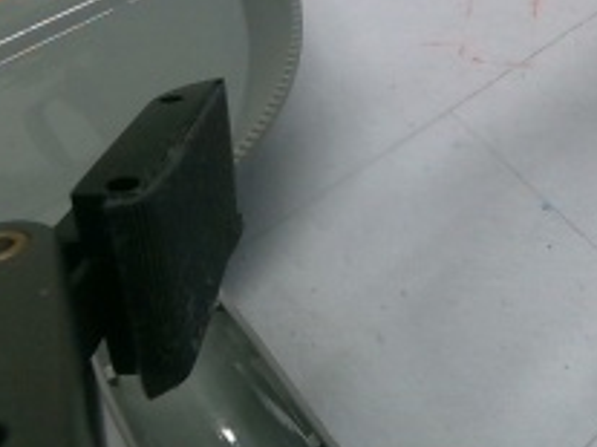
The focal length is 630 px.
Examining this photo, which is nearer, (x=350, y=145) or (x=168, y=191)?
(x=168, y=191)

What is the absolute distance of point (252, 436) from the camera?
11.8 centimetres

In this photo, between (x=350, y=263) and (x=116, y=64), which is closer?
(x=350, y=263)

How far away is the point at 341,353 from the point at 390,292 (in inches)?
0.78

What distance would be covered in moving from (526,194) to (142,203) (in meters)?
0.123

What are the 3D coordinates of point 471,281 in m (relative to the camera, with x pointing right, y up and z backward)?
(0.045, -0.015, -0.159)

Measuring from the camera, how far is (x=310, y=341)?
0.516ft

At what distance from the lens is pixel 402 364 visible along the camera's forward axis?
0.151m

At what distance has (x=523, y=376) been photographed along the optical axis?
146mm

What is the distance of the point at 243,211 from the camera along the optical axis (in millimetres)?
178

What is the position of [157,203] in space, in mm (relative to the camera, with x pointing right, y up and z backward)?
(-17, 3, -79)

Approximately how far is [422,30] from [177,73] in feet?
0.267

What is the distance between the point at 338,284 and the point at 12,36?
14.1 centimetres

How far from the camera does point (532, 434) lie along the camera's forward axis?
0.139 metres

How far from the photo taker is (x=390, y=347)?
15.4 centimetres

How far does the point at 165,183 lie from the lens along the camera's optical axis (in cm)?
8.1

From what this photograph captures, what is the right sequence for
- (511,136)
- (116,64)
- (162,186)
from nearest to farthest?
(162,186), (511,136), (116,64)

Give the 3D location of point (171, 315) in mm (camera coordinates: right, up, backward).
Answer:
(-16, -12, -86)

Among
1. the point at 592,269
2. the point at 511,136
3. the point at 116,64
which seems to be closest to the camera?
the point at 592,269

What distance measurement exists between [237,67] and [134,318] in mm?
134

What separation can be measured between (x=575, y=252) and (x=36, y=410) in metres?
0.139

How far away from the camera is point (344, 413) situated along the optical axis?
0.485ft

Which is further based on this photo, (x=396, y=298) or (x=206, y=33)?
(x=206, y=33)
